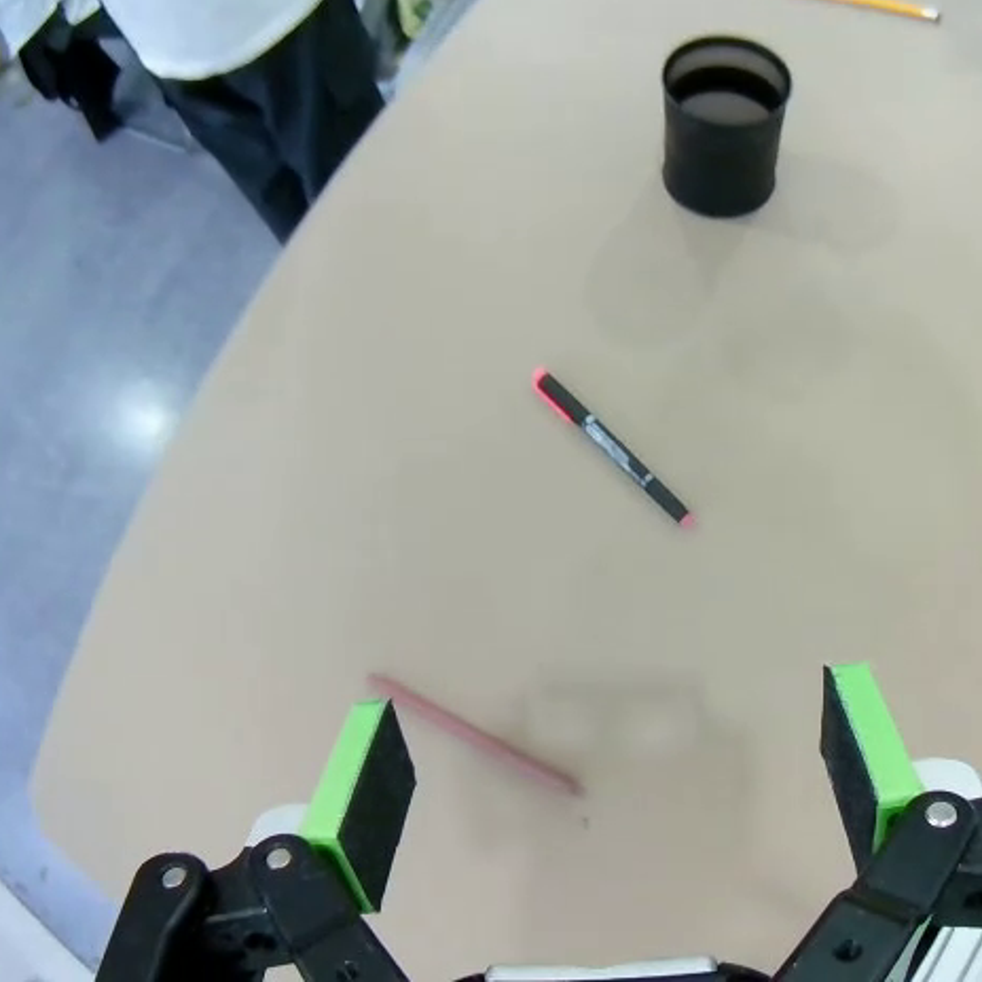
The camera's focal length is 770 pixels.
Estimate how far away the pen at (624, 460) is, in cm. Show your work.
True span ≈ 13.7 cm
Edges: (534, 373), (691, 524)
Span in the image = √((691 − 534)² + (524 − 373)²) = 218 px
Depth = focal length × true span / span in the image = 770 × 13.7 / 218 = 48.4 cm
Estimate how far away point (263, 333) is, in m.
0.520
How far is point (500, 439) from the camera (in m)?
0.483
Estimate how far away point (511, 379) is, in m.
0.493
